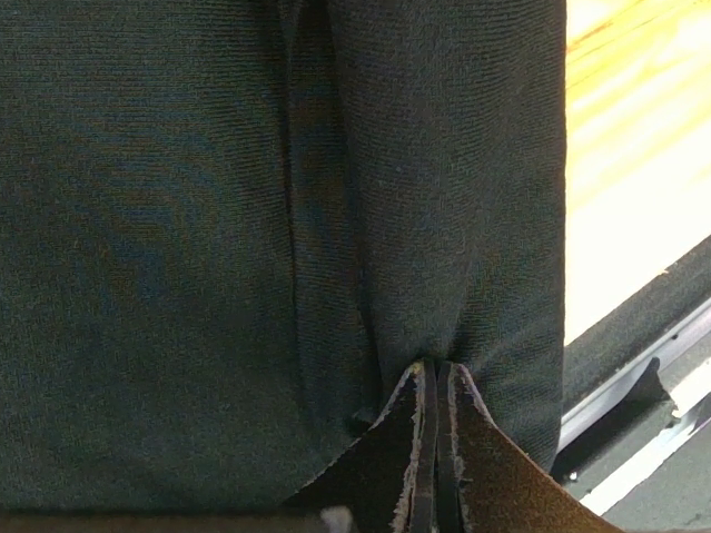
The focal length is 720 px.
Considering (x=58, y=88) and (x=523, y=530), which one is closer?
(x=523, y=530)

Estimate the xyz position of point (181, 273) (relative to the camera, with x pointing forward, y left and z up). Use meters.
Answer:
(0.140, 0.032, -0.001)

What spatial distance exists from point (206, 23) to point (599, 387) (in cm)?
14.9

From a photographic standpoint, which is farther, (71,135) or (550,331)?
(550,331)

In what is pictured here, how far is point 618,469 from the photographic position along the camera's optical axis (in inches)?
7.91

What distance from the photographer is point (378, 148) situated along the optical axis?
135 mm

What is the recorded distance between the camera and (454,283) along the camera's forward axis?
5.72 inches

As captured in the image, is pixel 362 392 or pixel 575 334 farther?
pixel 575 334

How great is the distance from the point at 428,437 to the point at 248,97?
0.070 meters

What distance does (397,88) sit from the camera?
5.16 inches

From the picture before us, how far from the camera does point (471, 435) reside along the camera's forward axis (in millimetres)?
102

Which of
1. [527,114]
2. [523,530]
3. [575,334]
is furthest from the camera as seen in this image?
[575,334]

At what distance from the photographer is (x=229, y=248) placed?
141 millimetres

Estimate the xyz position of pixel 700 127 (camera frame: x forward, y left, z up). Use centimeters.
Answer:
(17.7, -8.8, 3.6)

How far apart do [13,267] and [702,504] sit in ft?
0.681

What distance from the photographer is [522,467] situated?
9.0 cm

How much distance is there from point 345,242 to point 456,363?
0.114 ft

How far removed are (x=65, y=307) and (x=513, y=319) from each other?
88mm

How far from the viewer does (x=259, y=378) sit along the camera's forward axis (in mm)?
153

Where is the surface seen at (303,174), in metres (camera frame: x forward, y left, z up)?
(0.141, 0.010, 0.017)

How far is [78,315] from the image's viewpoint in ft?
0.445

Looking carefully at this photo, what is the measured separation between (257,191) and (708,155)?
11.8 centimetres

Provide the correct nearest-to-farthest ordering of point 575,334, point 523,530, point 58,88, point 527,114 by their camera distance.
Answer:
1. point 523,530
2. point 58,88
3. point 527,114
4. point 575,334
